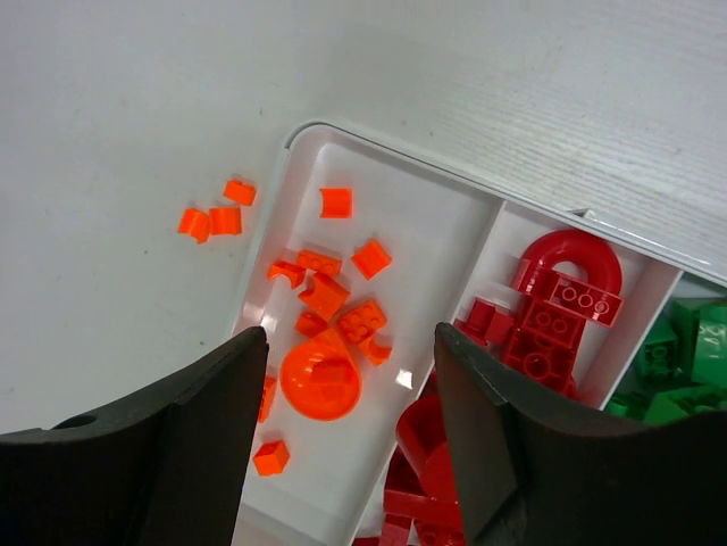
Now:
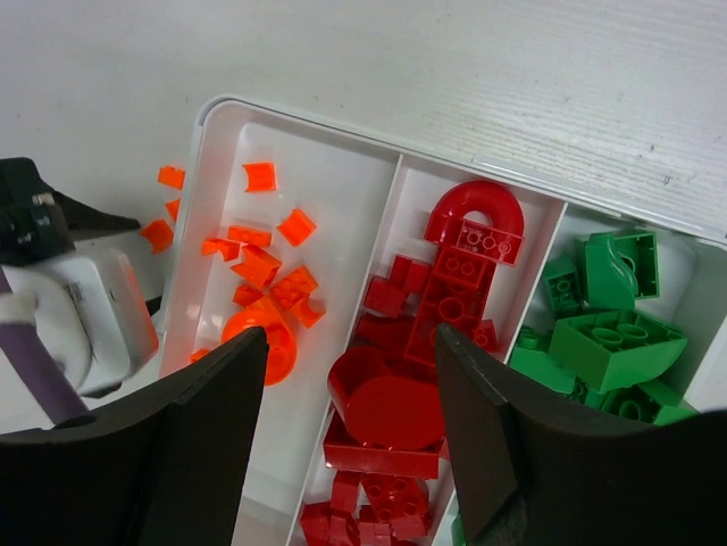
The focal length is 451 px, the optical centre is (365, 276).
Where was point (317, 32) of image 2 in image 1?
[412, 53]
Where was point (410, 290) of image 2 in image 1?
[491, 339]
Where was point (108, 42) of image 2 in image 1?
[182, 43]
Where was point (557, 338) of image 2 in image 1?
[653, 409]
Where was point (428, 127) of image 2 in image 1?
[523, 167]
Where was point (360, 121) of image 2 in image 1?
[450, 152]
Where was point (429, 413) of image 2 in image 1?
hidden
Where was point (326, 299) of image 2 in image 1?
[395, 336]
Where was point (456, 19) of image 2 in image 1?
[567, 54]
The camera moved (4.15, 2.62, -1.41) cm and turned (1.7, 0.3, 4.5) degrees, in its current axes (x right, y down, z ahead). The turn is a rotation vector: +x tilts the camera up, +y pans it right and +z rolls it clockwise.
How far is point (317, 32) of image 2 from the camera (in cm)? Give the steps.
Same point in image 1: (412, 53)
Lens distortion: small
Corrected for the turn = (412, 53) rotated by (-1.7, -0.3, -4.5) degrees = (392, 67)
Parallax in x = 392 - 317 = 75 px
Pixels from centre = 392 - 365 = 27 px
Depth = (focal length * move right - pixels from centre * move ahead) / parallax = (451 * 4.15 - 27 * (-1.41)) / 75 = (1871.65 - (-38.07)) / 75 = 1909.72 / 75 = 25.5 cm
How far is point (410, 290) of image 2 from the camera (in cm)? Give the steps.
Same point in image 1: (491, 339)
Lens distortion: small
Corrected for the turn = (491, 339) rotated by (-1.7, -0.3, -4.5) degrees = (494, 343)
Parallax in x = 494 - 410 = 84 px
Pixels from centre = 494 - 365 = 129 px
Depth = (focal length * move right - pixels from centre * move ahead) / parallax = (451 * 4.15 - 129 * (-1.41)) / 84 = (1871.65 - (-181.89)) / 84 = 2053.54 / 84 = 24.4 cm
